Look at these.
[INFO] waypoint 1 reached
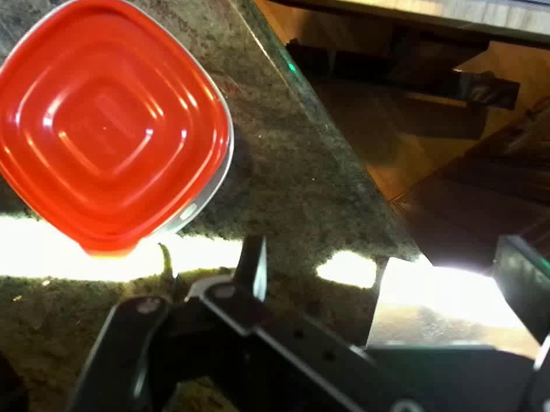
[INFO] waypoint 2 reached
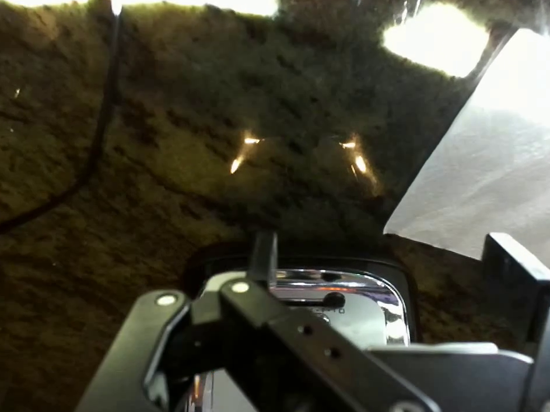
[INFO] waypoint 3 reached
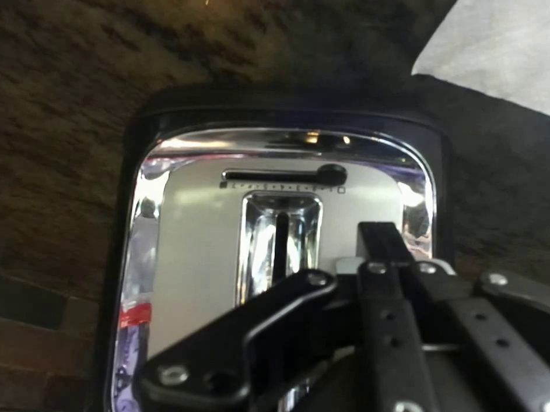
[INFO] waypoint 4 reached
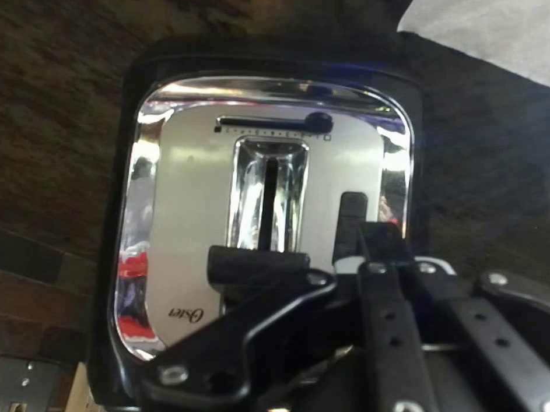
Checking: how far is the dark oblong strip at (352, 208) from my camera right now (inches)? roughly 8 in
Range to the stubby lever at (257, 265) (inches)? roughly 6 in
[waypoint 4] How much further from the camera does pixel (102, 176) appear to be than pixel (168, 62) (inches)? roughly 7 in
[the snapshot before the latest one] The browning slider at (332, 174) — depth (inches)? roughly 8 in
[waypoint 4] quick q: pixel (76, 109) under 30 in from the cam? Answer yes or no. yes
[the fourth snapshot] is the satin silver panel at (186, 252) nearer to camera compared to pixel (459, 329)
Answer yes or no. no
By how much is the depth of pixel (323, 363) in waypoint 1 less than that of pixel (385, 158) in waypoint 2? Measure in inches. 7 in
